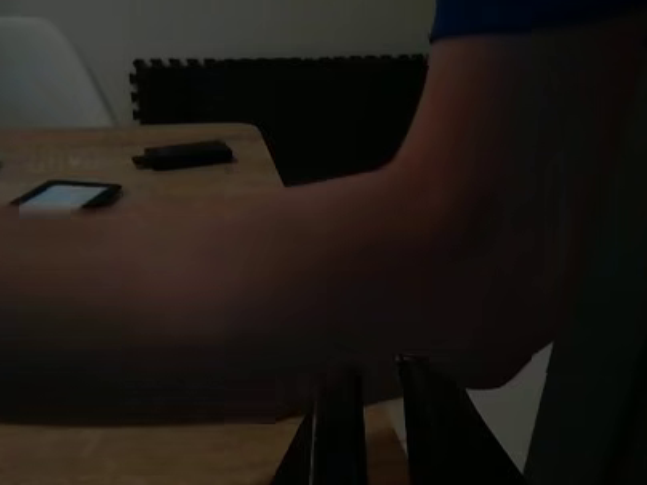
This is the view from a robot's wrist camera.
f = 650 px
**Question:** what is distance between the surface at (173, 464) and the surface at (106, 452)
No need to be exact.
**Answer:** around 3 cm

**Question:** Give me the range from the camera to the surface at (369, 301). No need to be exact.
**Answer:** around 18 cm

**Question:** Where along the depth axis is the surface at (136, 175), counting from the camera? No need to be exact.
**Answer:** around 58 cm

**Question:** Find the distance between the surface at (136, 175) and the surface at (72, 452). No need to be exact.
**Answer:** around 36 cm

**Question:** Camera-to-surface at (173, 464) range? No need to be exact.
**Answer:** around 26 cm

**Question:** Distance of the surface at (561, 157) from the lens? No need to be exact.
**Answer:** around 18 cm

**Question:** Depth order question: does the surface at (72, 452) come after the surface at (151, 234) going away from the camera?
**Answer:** yes

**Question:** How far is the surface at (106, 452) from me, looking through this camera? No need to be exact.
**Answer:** around 27 cm

